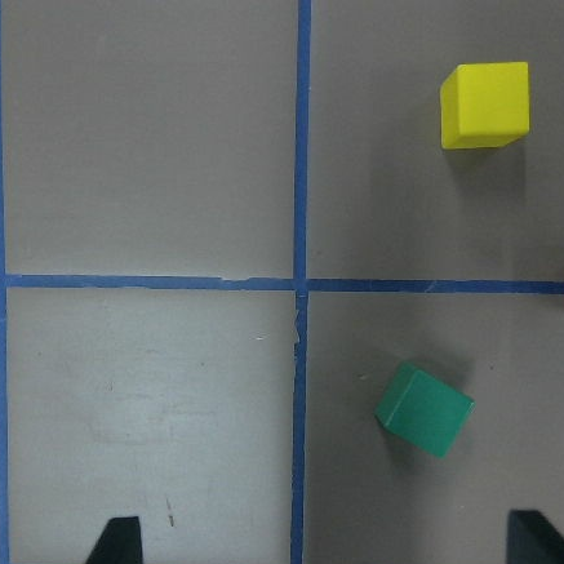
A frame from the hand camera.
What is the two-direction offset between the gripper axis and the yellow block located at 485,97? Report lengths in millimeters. You'd move 133 mm right and 177 mm up.
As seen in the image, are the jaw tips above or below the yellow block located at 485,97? In the image, the jaw tips are below the yellow block located at 485,97.
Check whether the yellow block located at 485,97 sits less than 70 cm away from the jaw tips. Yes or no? Yes.
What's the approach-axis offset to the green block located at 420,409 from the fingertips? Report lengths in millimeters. It's 266 mm.
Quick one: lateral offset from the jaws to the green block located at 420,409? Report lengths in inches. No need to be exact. About 4 in right, I think.
